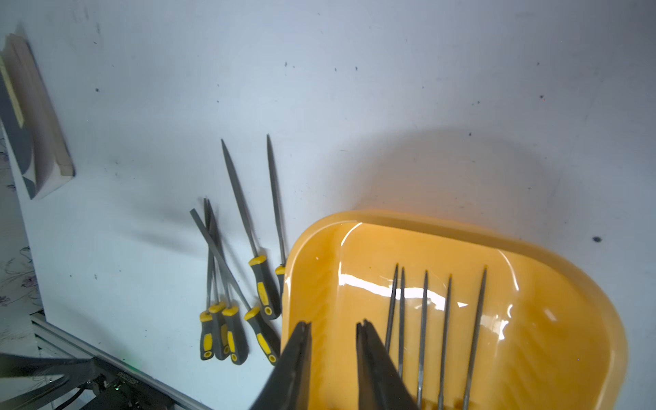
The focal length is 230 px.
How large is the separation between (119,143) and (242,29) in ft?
0.704

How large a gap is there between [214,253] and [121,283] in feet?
0.708

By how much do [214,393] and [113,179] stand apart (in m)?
0.296

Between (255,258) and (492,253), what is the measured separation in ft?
0.663

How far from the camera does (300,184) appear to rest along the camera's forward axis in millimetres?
209

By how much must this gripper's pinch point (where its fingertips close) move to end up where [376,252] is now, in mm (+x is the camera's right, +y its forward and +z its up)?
(39, 98, 13)

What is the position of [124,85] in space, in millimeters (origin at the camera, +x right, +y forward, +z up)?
(-236, 265, 127)

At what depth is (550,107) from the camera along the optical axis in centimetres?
14.2

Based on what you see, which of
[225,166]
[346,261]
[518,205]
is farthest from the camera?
[225,166]

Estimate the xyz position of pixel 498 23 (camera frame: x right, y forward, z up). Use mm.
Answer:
(106, 144, 105)

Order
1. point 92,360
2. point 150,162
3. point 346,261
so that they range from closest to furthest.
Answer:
point 346,261
point 150,162
point 92,360

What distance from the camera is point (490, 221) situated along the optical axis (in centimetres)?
16.3

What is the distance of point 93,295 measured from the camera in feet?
1.222

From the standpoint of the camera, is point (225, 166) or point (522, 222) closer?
point (522, 222)

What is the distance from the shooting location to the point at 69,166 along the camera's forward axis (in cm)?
32.4

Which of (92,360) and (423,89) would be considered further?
(92,360)

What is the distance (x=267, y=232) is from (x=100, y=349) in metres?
0.423

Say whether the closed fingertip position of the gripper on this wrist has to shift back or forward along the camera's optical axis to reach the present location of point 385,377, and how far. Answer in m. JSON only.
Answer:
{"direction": "back", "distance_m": 0.030}

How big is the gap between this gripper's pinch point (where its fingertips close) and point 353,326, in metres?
0.129

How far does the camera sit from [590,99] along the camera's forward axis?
135 millimetres

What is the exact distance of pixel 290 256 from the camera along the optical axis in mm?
144

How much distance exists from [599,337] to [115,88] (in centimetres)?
44.8

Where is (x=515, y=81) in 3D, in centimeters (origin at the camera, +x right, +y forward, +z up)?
(11.8, 14.6, 7.2)

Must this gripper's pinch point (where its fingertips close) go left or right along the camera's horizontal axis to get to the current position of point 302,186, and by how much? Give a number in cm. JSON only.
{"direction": "left", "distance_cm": 2.5}

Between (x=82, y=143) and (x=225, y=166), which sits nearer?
(x=225, y=166)

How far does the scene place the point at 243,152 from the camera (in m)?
0.224

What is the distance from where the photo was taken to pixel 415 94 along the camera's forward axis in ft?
0.544
